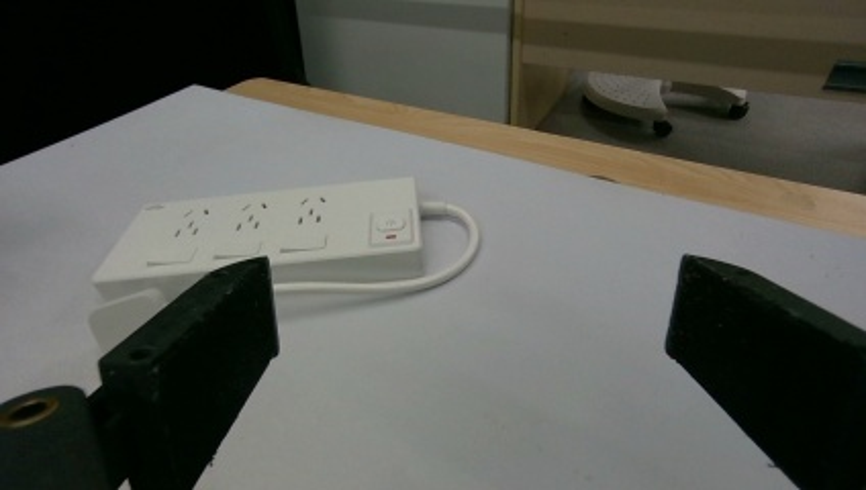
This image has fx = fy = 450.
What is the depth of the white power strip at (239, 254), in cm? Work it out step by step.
Actual span ≈ 24.8 cm
Edges: (95, 282), (464, 212)
Span in the image = √((464 − 95)² + (282 − 212)²) = 376 px
Depth = focal length × actual span ÷ span in the image = 450 × 24.8 ÷ 376 = 29.7 cm
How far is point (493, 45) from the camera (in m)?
1.388
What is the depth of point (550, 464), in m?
0.197
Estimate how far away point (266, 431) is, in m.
0.218
